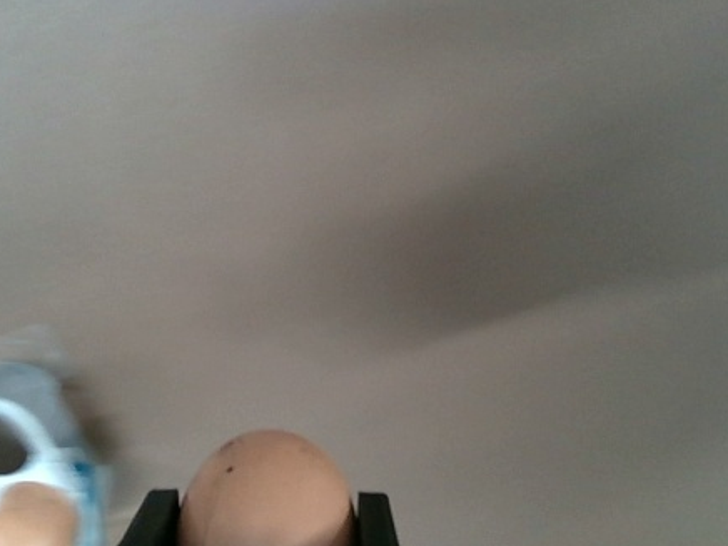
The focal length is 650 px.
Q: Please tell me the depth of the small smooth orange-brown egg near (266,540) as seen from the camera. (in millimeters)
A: 133 mm.
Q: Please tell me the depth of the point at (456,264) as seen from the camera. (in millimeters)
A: 285 mm.
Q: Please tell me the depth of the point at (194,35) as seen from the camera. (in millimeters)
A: 238 mm.
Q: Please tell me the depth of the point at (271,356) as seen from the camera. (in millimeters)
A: 298 mm.
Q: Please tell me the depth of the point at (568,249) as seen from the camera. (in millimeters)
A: 285 mm.
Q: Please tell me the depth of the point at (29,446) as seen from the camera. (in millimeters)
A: 279 mm.
